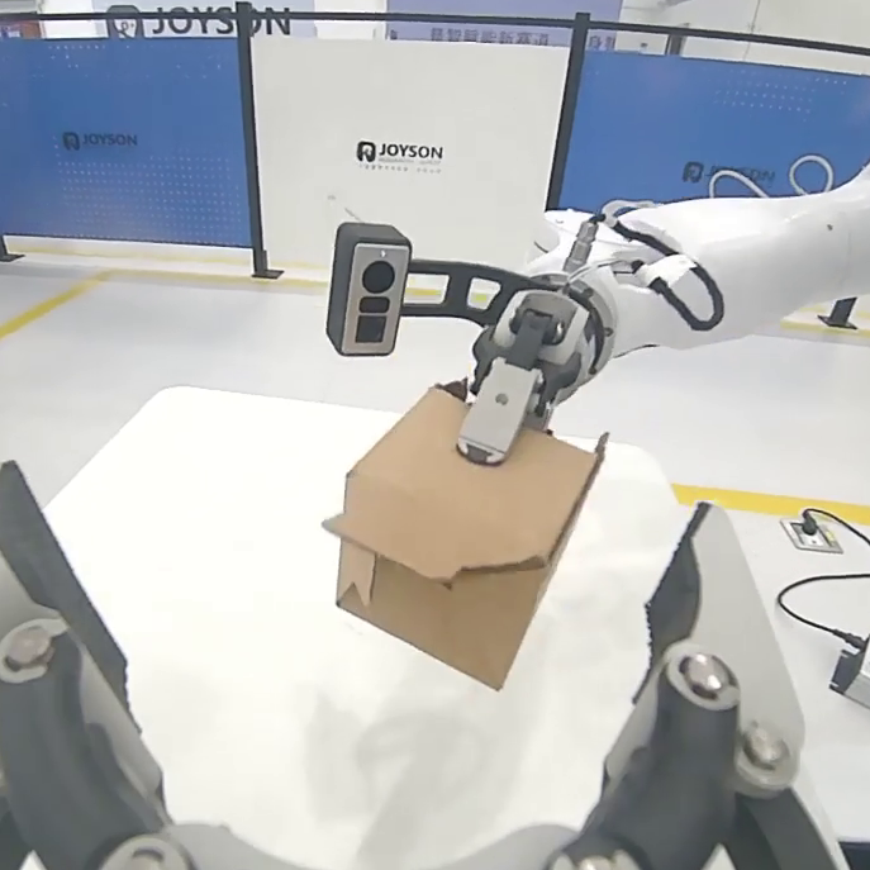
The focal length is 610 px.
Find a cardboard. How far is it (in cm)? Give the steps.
Location: (451, 551)
Endpoints: (350, 473), (555, 566)
Span in the image = √((555 − 350)² + (566 − 473)²) = 225 px
Physical span ≈ 8.2 cm
Depth = focal length × physical span / span in the image = 610 × 8.2 / 225 = 22.2 cm
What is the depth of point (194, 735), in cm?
37.1
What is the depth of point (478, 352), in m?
0.280
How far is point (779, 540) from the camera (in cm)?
153.8
